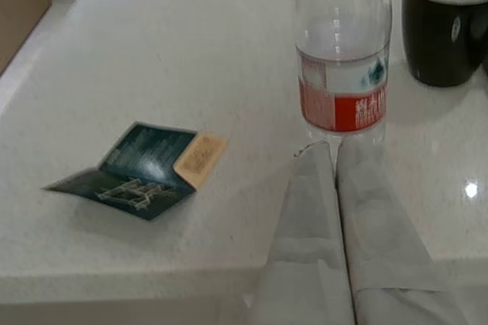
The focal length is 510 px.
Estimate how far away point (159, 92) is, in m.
0.519
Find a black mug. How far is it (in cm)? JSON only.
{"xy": [452, 18], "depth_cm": 42.3}
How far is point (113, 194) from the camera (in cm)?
38.4
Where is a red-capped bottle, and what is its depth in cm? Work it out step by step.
Location: (342, 35)
Opposite edges: (293, 18), (392, 18)
Size in pixels = 392 − 293 = 99 px
Actual size ≈ 6.3 cm
Depth = focal length × actual size ÷ size in pixels = 510 × 6.3 ÷ 99 = 32.5 cm
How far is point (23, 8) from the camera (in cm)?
249.8
